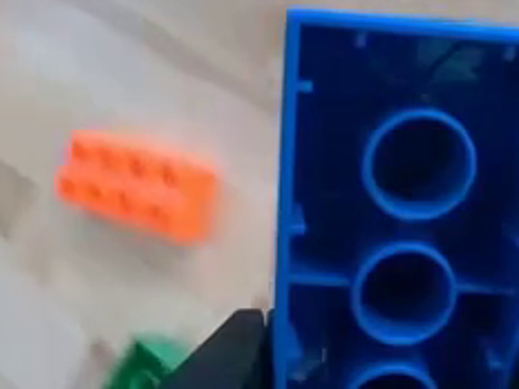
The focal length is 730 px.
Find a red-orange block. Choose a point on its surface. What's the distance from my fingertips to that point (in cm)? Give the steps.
Where the fingertips would meet: pixel (370, 334), depth ≈ 10.9 cm
Red-orange block: pixel (130, 179), depth ≈ 31.1 cm
Forward = object depth − fingertip depth = 31.1 − 10.9 = 20.2 cm
Right of the fingertips ≈ -8.3 cm
Down from the fingertips ≈ -3.2 cm
Total distance = √(forward² + right² + down²) = √(20.2² + (-8.3)² + (-3.2)²) = 22.1 cm
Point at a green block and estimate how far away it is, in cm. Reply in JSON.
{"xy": [155, 356], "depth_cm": 29.6}
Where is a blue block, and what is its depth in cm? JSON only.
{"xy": [428, 101], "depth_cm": 8.6}
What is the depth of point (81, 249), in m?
0.335
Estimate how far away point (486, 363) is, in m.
0.089
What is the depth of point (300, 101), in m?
0.088
